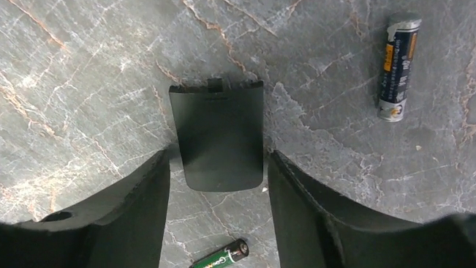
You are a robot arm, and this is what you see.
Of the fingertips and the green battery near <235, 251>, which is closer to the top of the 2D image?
The fingertips
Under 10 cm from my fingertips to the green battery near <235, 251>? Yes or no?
Yes
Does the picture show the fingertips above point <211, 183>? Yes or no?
Yes
